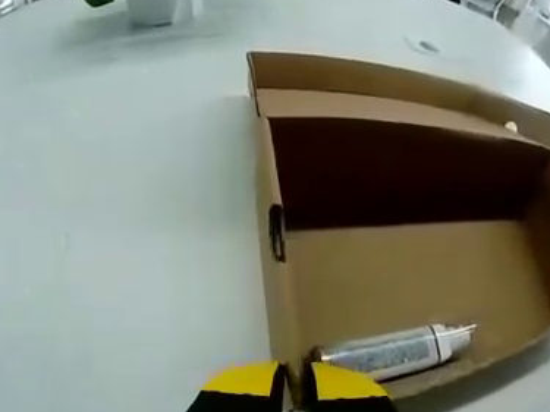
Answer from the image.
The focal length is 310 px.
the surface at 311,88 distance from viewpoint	317mm.
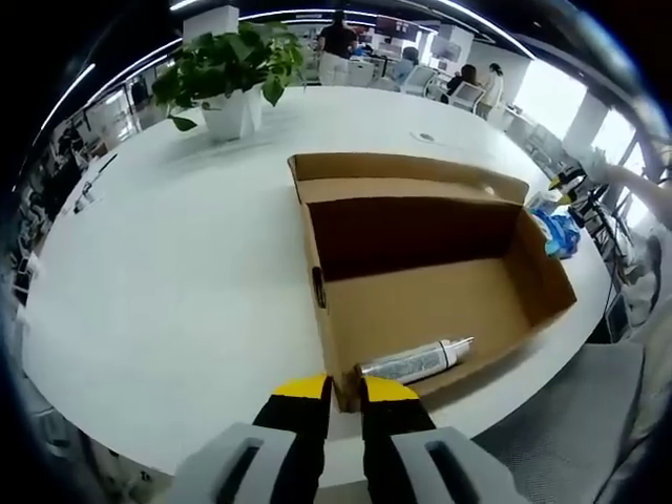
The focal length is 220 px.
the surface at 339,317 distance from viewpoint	217mm.
